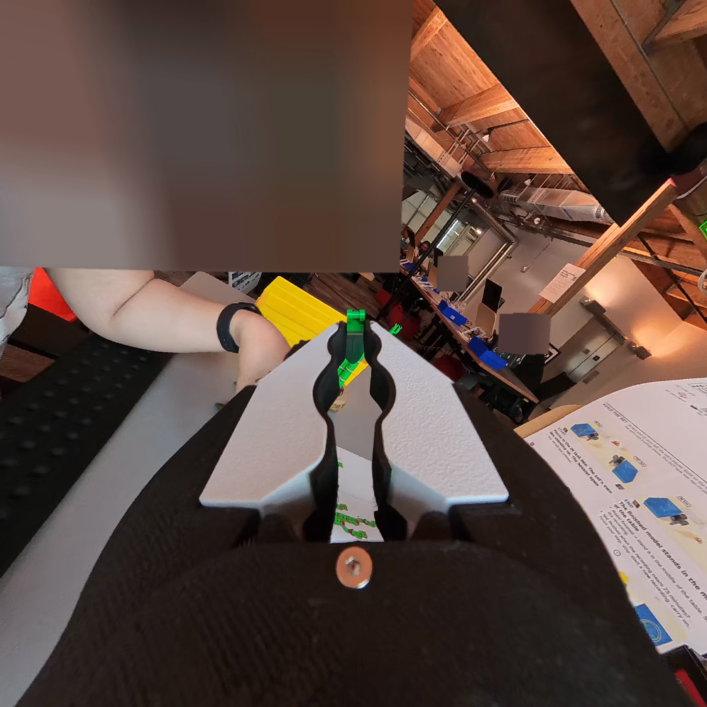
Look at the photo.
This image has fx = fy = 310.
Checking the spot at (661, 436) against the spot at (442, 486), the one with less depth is the spot at (442, 486).
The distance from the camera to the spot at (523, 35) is 2.23 m.
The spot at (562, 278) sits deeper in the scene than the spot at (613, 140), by 0.76 m.
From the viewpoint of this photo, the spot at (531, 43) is 2.25 m away.
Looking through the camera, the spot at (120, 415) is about 0.38 m away.
